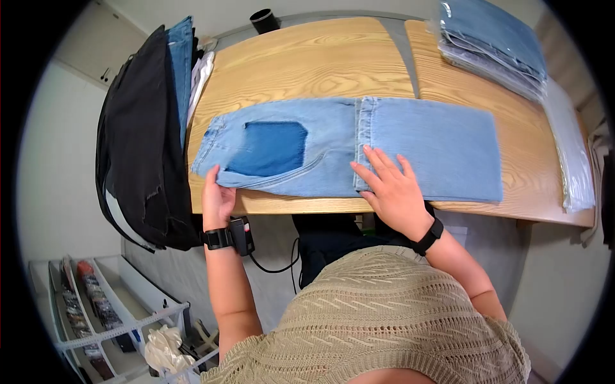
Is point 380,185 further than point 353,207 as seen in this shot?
No

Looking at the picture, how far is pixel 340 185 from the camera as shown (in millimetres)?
349

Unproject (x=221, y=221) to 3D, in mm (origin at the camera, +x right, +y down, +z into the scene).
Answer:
(-176, 40, 328)

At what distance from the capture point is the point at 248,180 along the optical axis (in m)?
0.337

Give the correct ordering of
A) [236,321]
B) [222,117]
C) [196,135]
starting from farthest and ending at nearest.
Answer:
[196,135], [222,117], [236,321]

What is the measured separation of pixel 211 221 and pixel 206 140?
0.193 meters

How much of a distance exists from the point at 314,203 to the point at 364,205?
95 mm

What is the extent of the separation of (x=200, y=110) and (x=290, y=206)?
1.339 feet

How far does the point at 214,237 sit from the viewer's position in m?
0.314

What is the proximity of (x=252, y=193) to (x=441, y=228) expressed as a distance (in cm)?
36.6

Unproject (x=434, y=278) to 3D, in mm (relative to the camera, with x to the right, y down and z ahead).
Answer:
(149, 101, 204)

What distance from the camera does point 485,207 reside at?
289 millimetres

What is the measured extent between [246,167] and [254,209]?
9.0 cm

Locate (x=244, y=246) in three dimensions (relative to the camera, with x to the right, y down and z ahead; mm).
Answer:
(-130, 84, 325)

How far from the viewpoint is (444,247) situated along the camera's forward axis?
0.844ft

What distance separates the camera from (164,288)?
1.313 meters

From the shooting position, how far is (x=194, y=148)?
17.95 inches

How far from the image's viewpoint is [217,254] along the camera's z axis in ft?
1.012

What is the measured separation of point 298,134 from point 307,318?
326 millimetres

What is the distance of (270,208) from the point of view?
0.394 m

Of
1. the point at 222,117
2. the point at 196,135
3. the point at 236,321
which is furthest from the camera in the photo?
the point at 196,135

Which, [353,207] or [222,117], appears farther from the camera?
[222,117]

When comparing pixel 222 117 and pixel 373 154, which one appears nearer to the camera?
pixel 373 154
